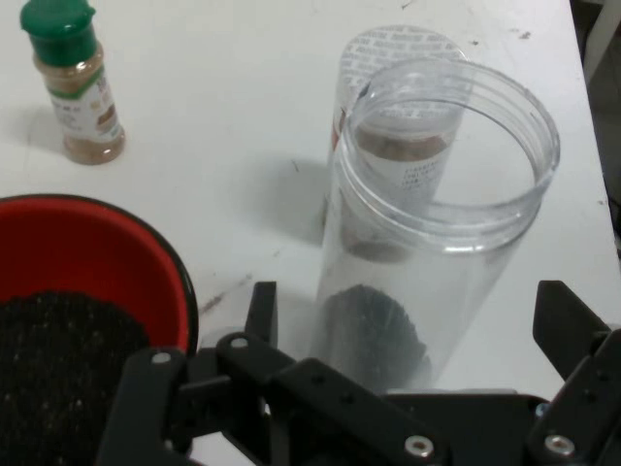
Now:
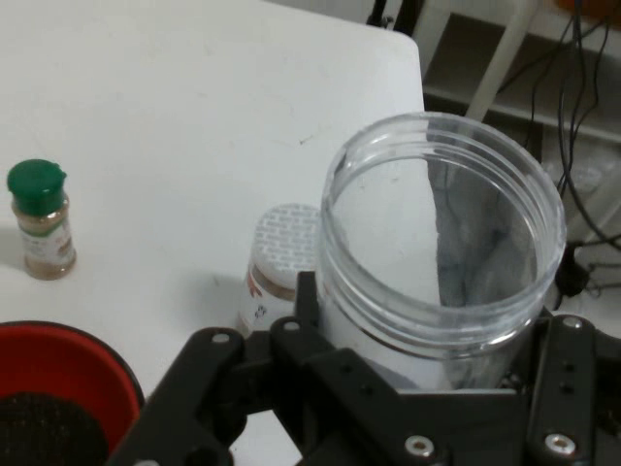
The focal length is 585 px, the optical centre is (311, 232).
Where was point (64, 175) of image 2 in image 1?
[92, 10]
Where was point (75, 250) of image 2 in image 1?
[122, 129]
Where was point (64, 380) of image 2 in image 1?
[99, 274]
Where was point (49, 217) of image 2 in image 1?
[77, 69]
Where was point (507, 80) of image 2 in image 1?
out of view
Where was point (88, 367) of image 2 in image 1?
[125, 255]
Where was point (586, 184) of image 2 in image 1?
out of view
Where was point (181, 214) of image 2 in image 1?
[253, 91]
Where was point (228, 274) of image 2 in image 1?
[311, 157]
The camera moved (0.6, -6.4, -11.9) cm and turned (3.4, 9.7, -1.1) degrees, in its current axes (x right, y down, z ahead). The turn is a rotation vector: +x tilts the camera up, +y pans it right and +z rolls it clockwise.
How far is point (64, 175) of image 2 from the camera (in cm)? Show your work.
Match in image 1: (92, 10)
Lens distortion: small
With the camera's turn undone = (92, 10) rotated by (-3.4, -9.7, 1.1) degrees = (-19, 27)
Shift in y = 27 - 175 = -148 px
Pixels from centre = 27 - 232 = -205 px
Depth = (focal length · move down - pixels from centre · move ahead) / shift = (585 · (-6.4) - (-205) · (-11.9)) / (-148) = (-3744 - 2439.5) / (-148) = -6183.5 / (-148) = 41.8 cm
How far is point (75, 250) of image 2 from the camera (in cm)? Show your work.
Match in image 1: (122, 129)
Lens distortion: small
With the camera's turn undone = (122, 129) rotated by (-3.4, -9.7, 1.1) degrees = (9, 154)
Shift in y = 154 - 250 = -96 px
Pixels from centre = 154 - 232 = -78 px
Depth = (focal length · move down - pixels from centre · move ahead) / shift = (585 · (-6.4) - (-78) · (-11.9)) / (-96) = (-3744 - 928.2) / (-96) = -4672.2 / (-96) = 48.7 cm
